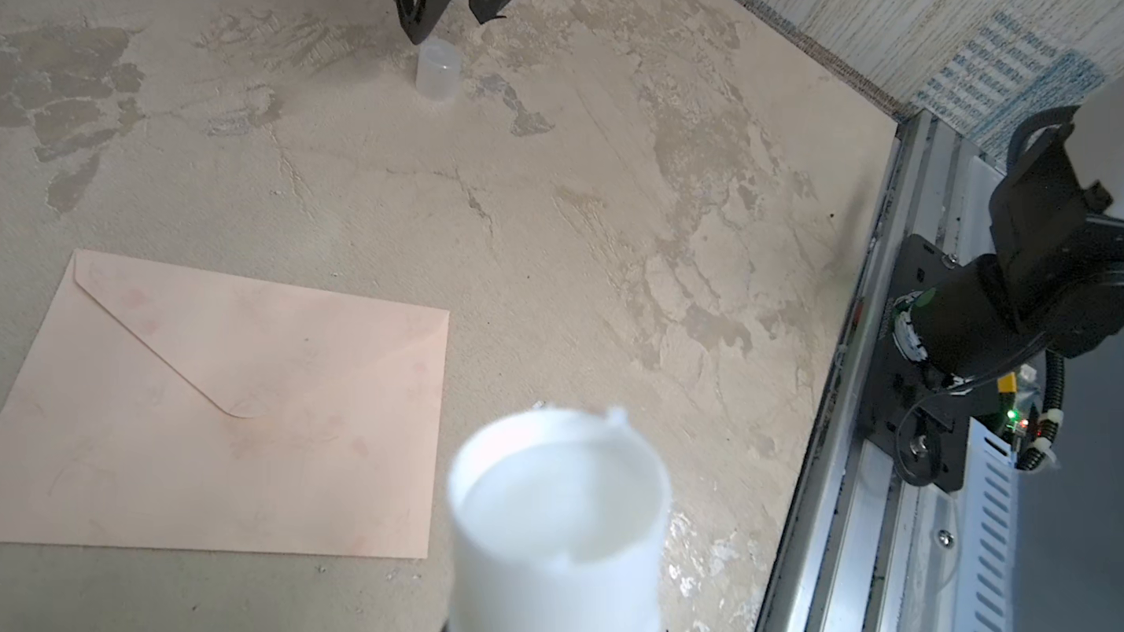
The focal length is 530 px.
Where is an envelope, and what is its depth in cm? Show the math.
Pixel: (222, 410)
Edge pixels: (185, 548), (210, 272)
Span in the image = sqrt((210 - 185)^2 + (548 - 272)^2) = 277 px
True span: about 11.3 cm
Depth = focal length * true span / span in the image = 530 * 11.3 / 277 = 21.6 cm
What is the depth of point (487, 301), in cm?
28.6
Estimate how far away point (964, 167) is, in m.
0.525
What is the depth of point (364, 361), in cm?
24.9
